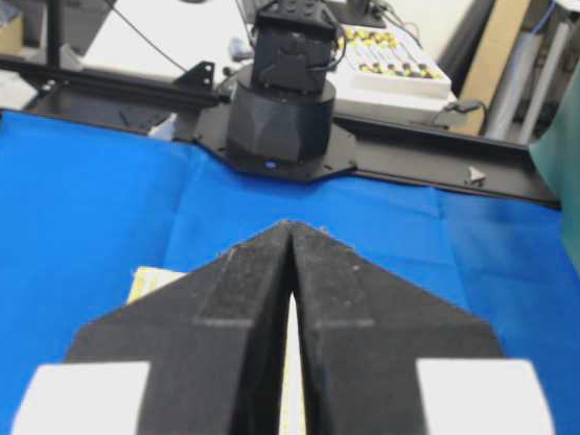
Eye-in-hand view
what's the real distance the surface at <514, 70> to the surface at <170, 55>
Roughly is fine. -> 2.00 m.
distance the surface at <415, 62> and the surface at <191, 203>
Roughly is fine. -> 0.63 m.
What is the depth value of the surface at <578, 337>? Roughly is fine. -> 0.63 m.
